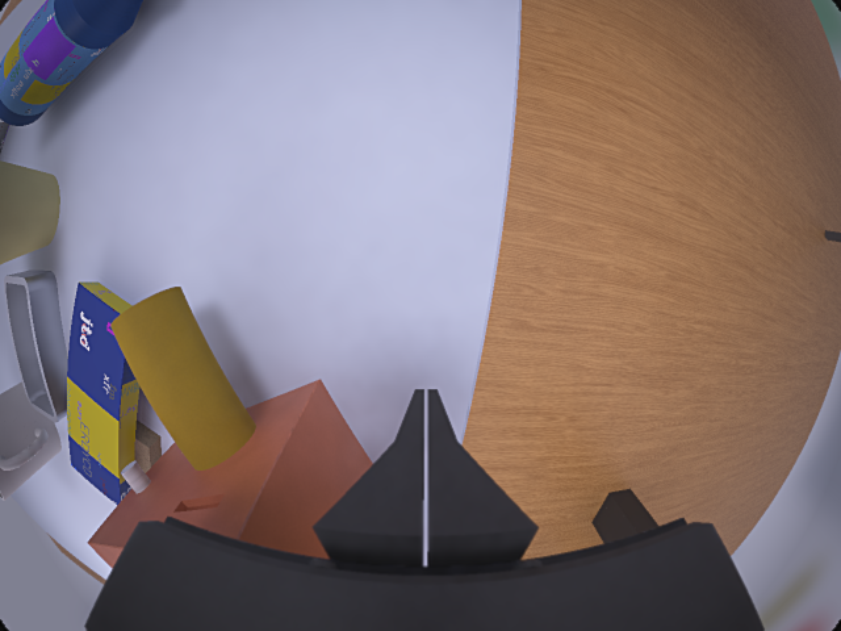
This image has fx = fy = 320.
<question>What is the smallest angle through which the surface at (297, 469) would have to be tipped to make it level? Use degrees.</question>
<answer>90 degrees</answer>
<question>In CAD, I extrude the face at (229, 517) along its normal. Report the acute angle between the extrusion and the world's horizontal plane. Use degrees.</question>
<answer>0 degrees</answer>
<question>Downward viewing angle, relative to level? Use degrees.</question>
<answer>75 degrees</answer>
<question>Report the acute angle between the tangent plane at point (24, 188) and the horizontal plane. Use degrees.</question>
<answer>81 degrees</answer>
